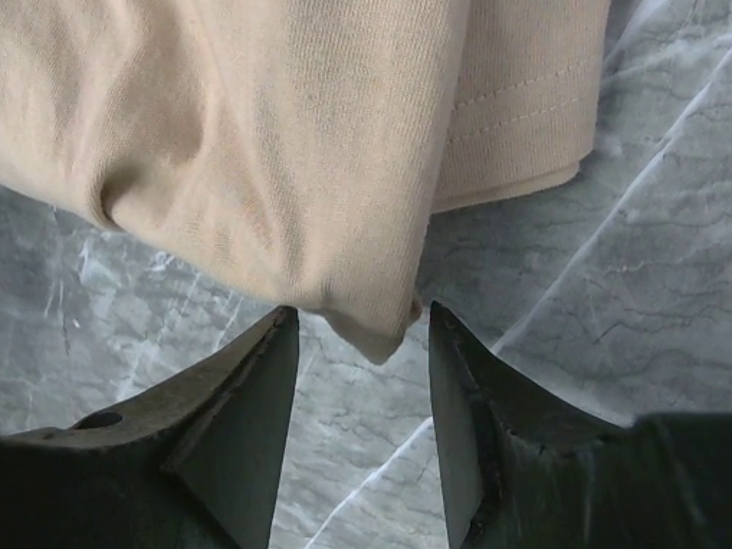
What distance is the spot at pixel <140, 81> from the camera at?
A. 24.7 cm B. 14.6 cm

B

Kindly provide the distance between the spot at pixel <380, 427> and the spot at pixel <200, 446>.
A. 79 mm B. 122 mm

B

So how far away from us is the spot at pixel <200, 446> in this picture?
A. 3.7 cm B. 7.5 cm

B

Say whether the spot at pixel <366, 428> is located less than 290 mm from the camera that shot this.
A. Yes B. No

A

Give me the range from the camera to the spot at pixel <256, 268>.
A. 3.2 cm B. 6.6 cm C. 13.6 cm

C

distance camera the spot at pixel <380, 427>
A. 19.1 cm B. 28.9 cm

A

